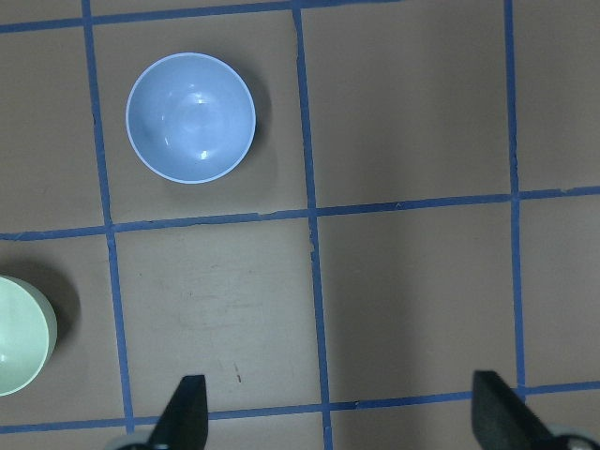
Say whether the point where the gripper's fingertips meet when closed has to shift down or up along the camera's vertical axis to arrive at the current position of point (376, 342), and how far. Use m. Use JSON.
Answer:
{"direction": "down", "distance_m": 0.083}

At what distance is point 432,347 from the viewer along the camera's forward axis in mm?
528

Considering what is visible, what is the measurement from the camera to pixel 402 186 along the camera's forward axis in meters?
0.514

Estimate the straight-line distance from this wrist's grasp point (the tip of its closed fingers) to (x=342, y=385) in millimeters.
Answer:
397

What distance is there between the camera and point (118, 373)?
0.529 metres

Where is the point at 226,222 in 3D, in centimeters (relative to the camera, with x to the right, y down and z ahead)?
(-9.0, -0.5, 51.7)

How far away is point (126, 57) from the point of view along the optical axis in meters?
0.503

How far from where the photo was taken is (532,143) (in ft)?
1.678

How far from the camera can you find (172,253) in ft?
1.703

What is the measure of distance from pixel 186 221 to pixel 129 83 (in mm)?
172

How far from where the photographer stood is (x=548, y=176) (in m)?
0.514

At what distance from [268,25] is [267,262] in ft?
0.900

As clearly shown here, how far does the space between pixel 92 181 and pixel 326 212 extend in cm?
27.9

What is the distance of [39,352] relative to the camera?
0.507 metres

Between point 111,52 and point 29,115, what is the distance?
0.121 meters

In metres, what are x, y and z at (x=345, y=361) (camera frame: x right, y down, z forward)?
(0.052, 0.164, 0.529)

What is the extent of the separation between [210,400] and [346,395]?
0.546ft

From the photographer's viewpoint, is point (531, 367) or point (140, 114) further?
point (531, 367)

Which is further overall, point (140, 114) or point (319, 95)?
point (319, 95)

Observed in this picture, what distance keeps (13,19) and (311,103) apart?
0.358m

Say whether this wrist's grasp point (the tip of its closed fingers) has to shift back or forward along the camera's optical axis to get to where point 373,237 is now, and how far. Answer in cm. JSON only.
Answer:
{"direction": "forward", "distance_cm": 35.9}

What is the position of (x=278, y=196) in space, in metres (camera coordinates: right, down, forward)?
(-0.028, -0.036, 0.515)

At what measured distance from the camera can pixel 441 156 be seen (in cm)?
51.2

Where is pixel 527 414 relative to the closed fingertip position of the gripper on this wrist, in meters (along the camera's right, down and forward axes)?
(0.048, -0.007, -0.044)

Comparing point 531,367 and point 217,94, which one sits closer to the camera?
point 217,94
